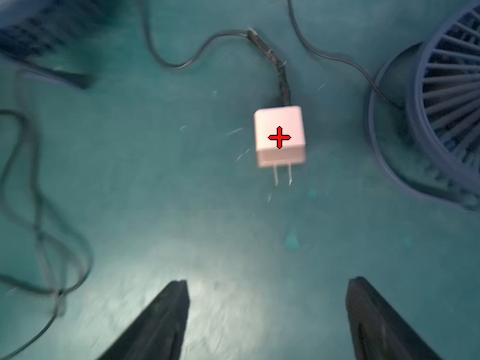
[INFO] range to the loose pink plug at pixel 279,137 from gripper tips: 13 cm.
